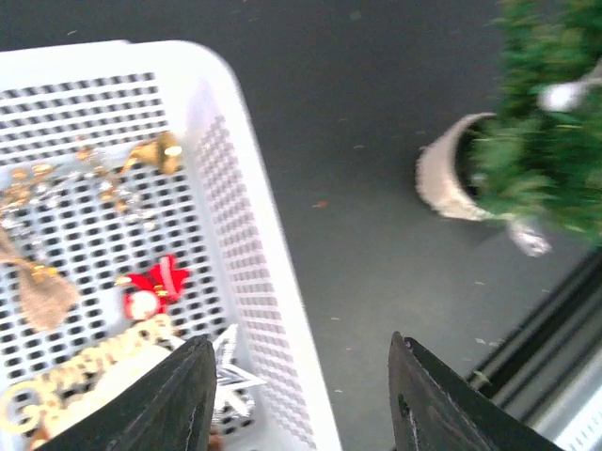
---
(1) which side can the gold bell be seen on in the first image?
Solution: left
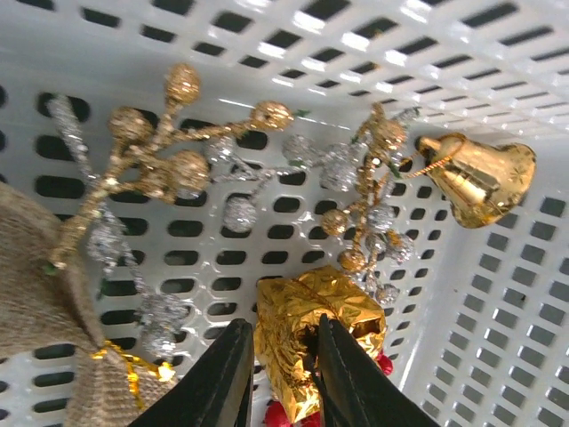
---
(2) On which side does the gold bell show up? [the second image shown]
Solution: right
